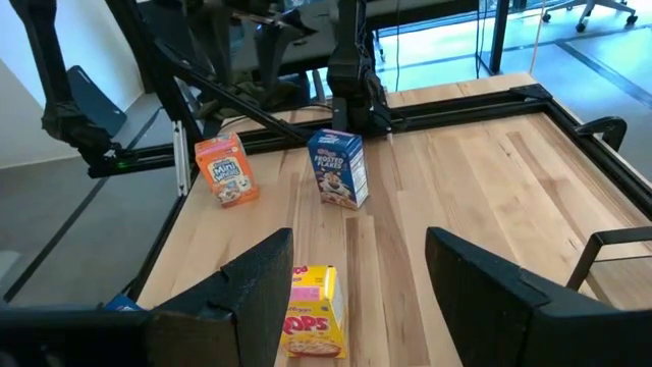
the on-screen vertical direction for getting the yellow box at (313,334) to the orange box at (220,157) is up
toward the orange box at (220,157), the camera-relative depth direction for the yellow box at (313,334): farther
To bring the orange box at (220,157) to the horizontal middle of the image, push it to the right.
